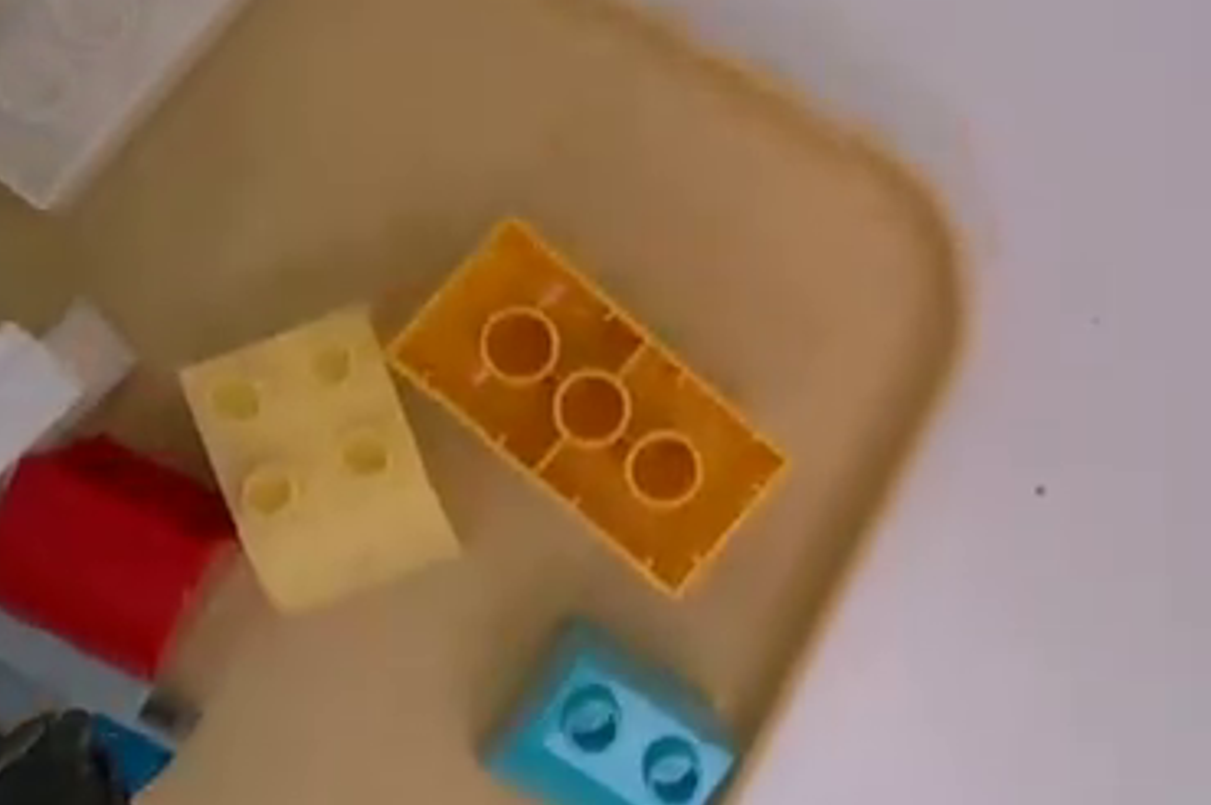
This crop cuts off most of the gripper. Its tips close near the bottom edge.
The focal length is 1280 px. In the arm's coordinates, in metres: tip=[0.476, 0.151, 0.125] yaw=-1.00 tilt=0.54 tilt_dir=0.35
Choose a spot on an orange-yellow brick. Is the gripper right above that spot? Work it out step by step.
Orange-yellow brick: pixel (590, 410)
Going straight down, the gripper lands at: (631, 581)
Error right in the picture ≈ -0.007 m
Error up in the picture ≈ 0.030 m
Picture right, in the arm's axes = (cos(yaw), sin(yaw)) = (cos(-1.00), sin(-1.00)) = (0.540, -0.841)
Picture up, in the arm's axes = (-sin(yaw), cos(yaw)) = (0.841, 0.540)
Move = error right × picture right + error up × picture up = -0.007 × (0.540, -0.841) + 0.030 × (0.841, 0.540) = (0.021, 0.022) m
Target = tip + move = (0.476, 0.151) + (0.021, 0.022) = (0.497, 0.173) m
Length of the move = √(0.021² + 0.022²) = 0.030 m
Lined up (within 0.02 m)? 0.030 ≥ 0.02, so no
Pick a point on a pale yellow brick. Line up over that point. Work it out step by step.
Pale yellow brick: pixel (322, 459)
Going straight down, the gripper lands at: (631, 581)
Error right in the picture ≈ -0.052 m
Error up in the picture ≈ 0.021 m
Picture right, in the arm's axes = (cos(yaw), sin(yaw)) = (cos(-1.00), sin(-1.00)) = (0.540, -0.841)
Picture up, in the arm's axes = (-sin(yaw), cos(yaw)) = (0.841, 0.540)
Move = error right × picture right + error up × picture up = -0.052 × (0.540, -0.841) + 0.021 × (0.841, 0.540) = (-0.010, 0.055) m
Target = tip + move = (0.476, 0.151) + (-0.010, 0.055) = (0.466, 0.206) m
Length of the move = √((-0.010)² + 0.055²) = 0.056 m
Already lined up (within 0.02 m)? 0.056 ≥ 0.02, so no
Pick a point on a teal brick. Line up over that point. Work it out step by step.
Teal brick: pixel (616, 741)
Going straight down, the gripper lands at: (631, 581)
Error right in the picture ≈ -0.003 m
Error up in the picture ≈ -0.025 m
Picture right, in the arm's axes = (cos(yaw), sin(yaw)) = (cos(-1.00), sin(-1.00)) = (0.540, -0.841)
Picture up, in the arm's axes = (-sin(yaw), cos(yaw)) = (0.841, 0.540)
Move = error right × picture right + error up × picture up = -0.003 × (0.540, -0.841) + (-0.025) × (0.841, 0.540) = (-0.023, -0.011) m
Target = tip + move = (0.476, 0.151) + (-0.023, -0.011) = (0.453, 0.140) m
Length of the move = √((-0.023)² + (-0.011)²) = 0.025 m
Already lined up (within 0.02 m)? 0.025 ≥ 0.02, so no
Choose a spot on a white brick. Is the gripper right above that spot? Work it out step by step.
White brick: pixel (116, 11)
Going straight down, the gripper lands at: (631, 581)
Error right in the picture ≈ -0.088 m
Error up in the picture ≈ 0.098 m
Picture right, in the arm's axes = (cos(yaw), sin(yaw)) = (cos(-1.00), sin(-1.00)) = (0.540, -0.841)
Picture up, in the arm's axes = (-sin(yaw), cos(yaw)) = (0.841, 0.540)
Move = error right × picture right + error up × picture up = -0.088 × (0.540, -0.841) + 0.098 × (0.841, 0.540) = (0.035, 0.127) m
Target = tip + move = (0.476, 0.151) + (0.035, 0.127) = (0.511, 0.278) m
Length of the move = √(0.035² + 0.127²) = 0.132 m
Lined up (within 0.02 m)? 0.132 ≥ 0.02, so no
